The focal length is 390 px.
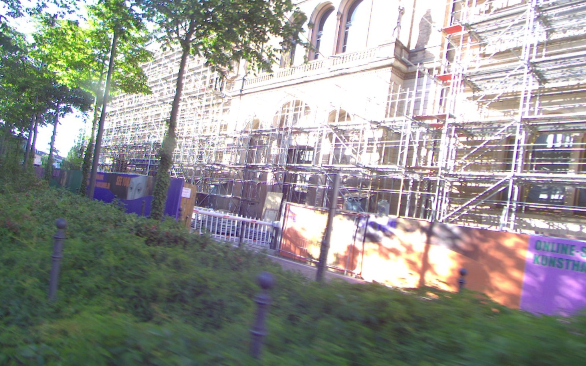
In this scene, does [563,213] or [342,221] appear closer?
[342,221]

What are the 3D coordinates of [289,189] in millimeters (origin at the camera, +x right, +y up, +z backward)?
(-257, -386, -22933)

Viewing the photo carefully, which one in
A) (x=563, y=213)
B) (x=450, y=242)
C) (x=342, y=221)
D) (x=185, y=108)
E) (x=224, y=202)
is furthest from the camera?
(x=185, y=108)

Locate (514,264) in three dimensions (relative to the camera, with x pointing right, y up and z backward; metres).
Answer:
(5.35, -1.92, -9.79)

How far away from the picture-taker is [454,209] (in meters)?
18.6

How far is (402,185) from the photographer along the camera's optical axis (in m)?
16.3

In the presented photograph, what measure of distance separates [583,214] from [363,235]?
360 inches

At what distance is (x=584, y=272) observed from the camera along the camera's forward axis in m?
8.92

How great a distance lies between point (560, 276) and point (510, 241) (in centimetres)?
123

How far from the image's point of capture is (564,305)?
355 inches

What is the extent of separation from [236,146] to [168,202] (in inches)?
649

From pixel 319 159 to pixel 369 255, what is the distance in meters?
10.9

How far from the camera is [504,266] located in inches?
390

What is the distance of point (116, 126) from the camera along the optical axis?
4340 cm

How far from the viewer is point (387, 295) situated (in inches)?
389

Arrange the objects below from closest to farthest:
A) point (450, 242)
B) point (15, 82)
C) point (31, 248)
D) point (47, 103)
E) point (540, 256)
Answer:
point (31, 248)
point (540, 256)
point (450, 242)
point (15, 82)
point (47, 103)

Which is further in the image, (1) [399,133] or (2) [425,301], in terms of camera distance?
(1) [399,133]

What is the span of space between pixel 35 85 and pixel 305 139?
14.7 m

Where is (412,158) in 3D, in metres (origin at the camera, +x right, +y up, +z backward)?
(5.81, 1.15, -19.72)

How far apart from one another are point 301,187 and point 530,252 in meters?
13.7

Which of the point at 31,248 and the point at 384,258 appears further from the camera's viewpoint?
the point at 384,258

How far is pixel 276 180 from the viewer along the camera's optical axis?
26.2 meters

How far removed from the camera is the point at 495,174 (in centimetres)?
1510
